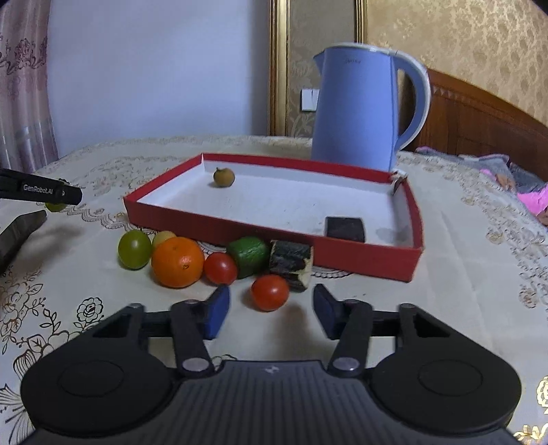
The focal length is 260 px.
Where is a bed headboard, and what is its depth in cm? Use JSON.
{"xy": [469, 121], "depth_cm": 92.8}
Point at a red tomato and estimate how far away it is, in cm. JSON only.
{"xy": [219, 266], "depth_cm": 19.3}
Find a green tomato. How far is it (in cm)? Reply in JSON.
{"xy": [134, 246], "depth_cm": 20.2}
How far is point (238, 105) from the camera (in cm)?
103.8
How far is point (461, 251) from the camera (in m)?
0.232
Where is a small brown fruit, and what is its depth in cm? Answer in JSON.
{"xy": [223, 176], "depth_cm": 34.8}
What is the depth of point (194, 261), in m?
0.191
